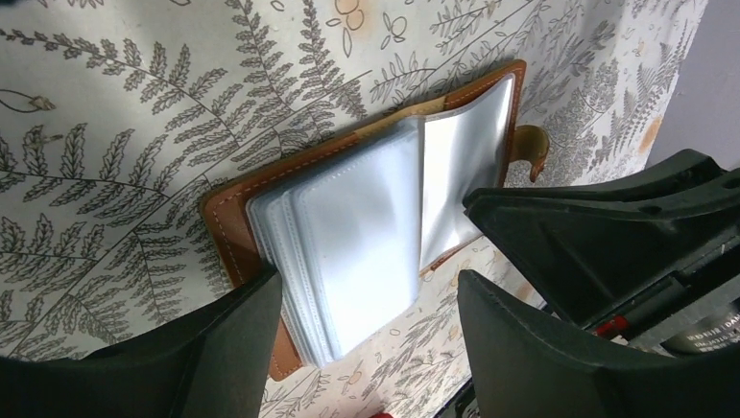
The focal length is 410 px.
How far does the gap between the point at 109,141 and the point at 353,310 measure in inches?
4.39

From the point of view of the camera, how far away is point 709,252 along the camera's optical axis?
174 millimetres

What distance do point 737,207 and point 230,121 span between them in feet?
0.664

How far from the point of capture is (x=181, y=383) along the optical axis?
72 mm

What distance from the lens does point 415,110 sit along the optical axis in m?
0.165

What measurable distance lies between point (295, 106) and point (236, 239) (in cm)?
4.6

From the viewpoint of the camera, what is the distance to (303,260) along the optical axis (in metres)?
0.146

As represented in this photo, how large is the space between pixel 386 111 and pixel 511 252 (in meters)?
0.100

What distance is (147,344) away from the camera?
7.8 centimetres

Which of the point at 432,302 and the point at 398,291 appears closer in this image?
the point at 398,291

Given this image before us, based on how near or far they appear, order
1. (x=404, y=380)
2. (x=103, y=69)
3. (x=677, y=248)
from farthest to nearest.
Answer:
1. (x=404, y=380)
2. (x=677, y=248)
3. (x=103, y=69)

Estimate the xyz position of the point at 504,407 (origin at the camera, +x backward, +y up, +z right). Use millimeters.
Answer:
(-95, -47, 32)

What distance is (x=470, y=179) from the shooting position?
21.0 centimetres

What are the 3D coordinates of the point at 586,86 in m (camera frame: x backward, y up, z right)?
(-0.266, 0.079, 0.141)

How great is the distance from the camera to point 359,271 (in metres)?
0.169

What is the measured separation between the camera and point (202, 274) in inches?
5.34

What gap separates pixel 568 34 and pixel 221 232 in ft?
0.673

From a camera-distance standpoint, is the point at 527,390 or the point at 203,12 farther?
the point at 203,12

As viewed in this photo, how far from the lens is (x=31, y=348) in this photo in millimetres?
110

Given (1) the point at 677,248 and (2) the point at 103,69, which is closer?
(2) the point at 103,69

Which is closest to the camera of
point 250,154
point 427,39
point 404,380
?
point 250,154

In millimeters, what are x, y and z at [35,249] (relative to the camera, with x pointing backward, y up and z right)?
(-101, -10, -81)

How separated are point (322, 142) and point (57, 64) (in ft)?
0.248
